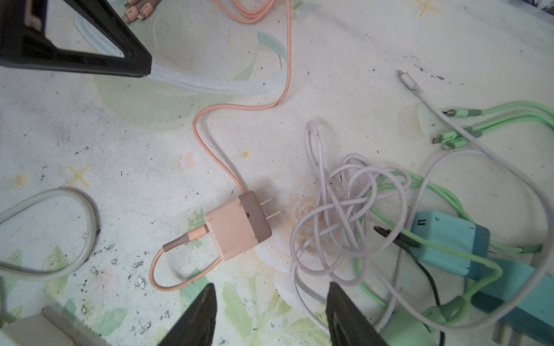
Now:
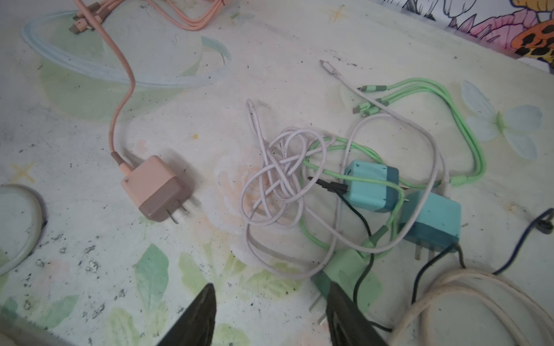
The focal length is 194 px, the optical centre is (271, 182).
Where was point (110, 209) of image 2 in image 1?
[158, 225]
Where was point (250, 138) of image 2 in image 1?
[305, 162]
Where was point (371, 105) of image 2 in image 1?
[458, 136]
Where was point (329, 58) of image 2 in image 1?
[409, 68]
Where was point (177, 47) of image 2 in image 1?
[230, 44]
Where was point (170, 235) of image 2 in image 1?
[215, 262]
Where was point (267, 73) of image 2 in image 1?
[330, 83]
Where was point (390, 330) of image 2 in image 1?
out of view
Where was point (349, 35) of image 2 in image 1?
[439, 36]
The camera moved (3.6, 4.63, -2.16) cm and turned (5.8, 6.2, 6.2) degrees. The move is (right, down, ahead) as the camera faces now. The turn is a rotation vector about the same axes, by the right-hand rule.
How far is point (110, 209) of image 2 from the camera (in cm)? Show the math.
In image 1: (158, 225)
Lens distortion: small
Corrected for the turn = (158, 225) rotated by (-5.8, -6.2, -6.2) degrees = (131, 265)
Shift in y = 265 - 209 = 56 px
Pixels from centre = 265 - 182 = 83 px
Depth = (focal length * move down - pixels from centre * move ahead) / shift = (194 * 4.63 - 83 * (-2.16)) / 56 = (898.22 - (-179.28)) / 56 = 1077.5 / 56 = 19.2 cm
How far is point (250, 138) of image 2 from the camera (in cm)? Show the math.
In image 1: (305, 162)
Lens distortion: small
Corrected for the turn = (305, 162) rotated by (-5.8, -6.2, -6.2) degrees = (282, 179)
Shift in y = 179 - 138 = 41 px
Pixels from centre = 179 - 182 = -3 px
Depth = (focal length * move down - pixels from centre * move ahead) / shift = (194 * 4.63 - (-3) * (-2.16)) / 41 = (898.22 - 6.48) / 41 = 891.74 / 41 = 21.7 cm
